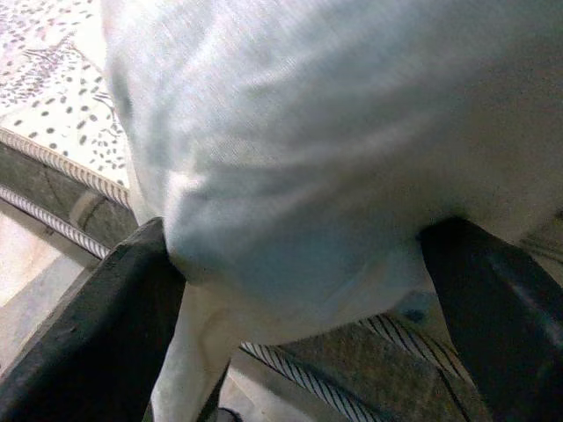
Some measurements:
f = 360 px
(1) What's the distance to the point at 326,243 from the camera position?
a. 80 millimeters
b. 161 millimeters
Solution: a. 80 millimeters
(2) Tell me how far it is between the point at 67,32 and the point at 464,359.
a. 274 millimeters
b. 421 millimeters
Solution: b. 421 millimeters
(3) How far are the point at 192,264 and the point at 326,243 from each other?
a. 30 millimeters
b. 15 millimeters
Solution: a. 30 millimeters
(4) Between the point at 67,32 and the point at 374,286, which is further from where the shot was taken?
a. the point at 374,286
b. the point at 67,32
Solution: b. the point at 67,32
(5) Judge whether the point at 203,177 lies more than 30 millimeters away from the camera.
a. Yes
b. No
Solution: a. Yes
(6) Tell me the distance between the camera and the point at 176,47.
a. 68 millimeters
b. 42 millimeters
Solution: a. 68 millimeters
